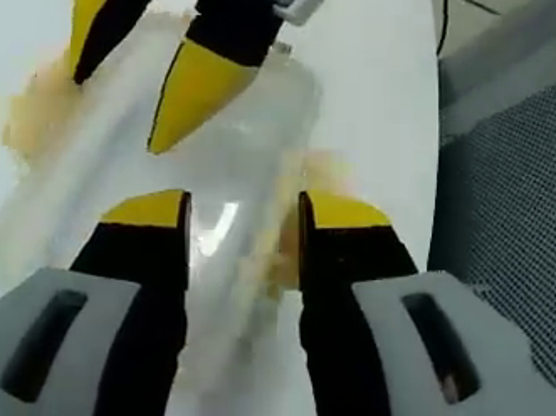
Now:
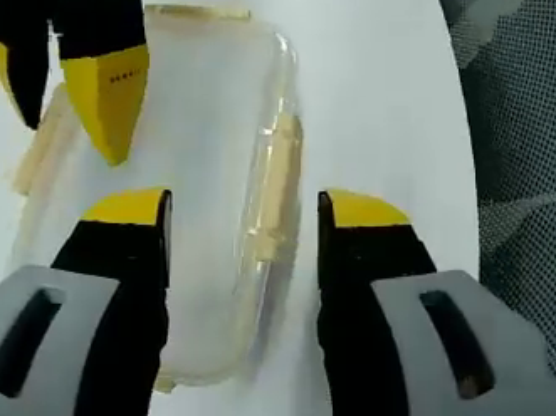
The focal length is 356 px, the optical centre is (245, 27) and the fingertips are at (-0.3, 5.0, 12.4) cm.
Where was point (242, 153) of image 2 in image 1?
[255, 175]
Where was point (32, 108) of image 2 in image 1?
[90, 64]
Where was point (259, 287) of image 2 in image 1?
[250, 300]
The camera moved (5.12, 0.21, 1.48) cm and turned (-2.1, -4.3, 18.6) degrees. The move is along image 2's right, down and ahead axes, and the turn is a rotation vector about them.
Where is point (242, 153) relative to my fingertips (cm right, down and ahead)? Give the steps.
Same point in image 1: (255, 175)
Lens distortion: small
With the camera's turn undone = (255, 175) rotated by (2.1, 4.3, -18.6) degrees = (326, 146)
Disparity in x = 326 - 242 = 84 px
Pixels from centre = 326 - 245 = 81 px
Depth = (focal length × move right - pixels from centre × move ahead) / disparity = (356 × 5.12 - 81 × 1.48) / 84 = (1822.72 - 119.88) / 84 = 1702.84 / 84 = 20.3 cm
Right of the camera ≈ -0.2 cm
Down from the camera ≈ 7.5 cm
Offset = (right, down, depth) - fingertips = (-0.2, 7.5, 20.3) - (-0.3, 5.0, 12.4) = (0.1, 2.5, 7.9) cm
Between the fingers? no
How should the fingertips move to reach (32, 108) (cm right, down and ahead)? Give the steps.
Same point in image 1: (90, 64)
Lens distortion: too large to triangulate
Depth ≈ 15.0 cm
Right of the camera ≈ -10.5 cm
Down from the camera ≈ 4.0 cm
Offset = (right, down, depth) - fingertips = (-10.5, 4.0, 15.0) - (-0.3, 5.0, 12.4) = (-10.2, -1.0, 2.6) cm
Between the fingers? no
